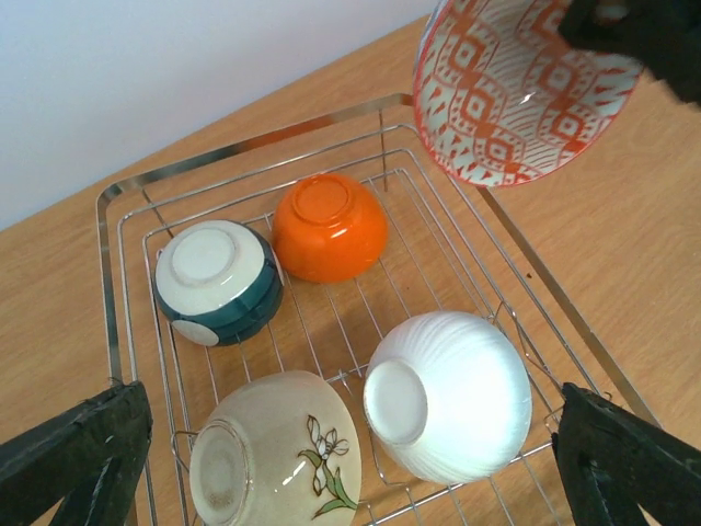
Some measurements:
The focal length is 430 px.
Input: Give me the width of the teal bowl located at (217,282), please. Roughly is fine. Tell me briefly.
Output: About 11 centimeters.
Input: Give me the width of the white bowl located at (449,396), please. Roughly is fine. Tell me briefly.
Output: About 10 centimeters.
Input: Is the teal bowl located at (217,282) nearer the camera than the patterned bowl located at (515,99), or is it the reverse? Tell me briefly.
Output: The patterned bowl sits closer.
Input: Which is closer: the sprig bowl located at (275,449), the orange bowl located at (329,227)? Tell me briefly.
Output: The sprig bowl sits closer.
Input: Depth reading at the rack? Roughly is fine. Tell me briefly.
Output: Close to 40 centimeters.
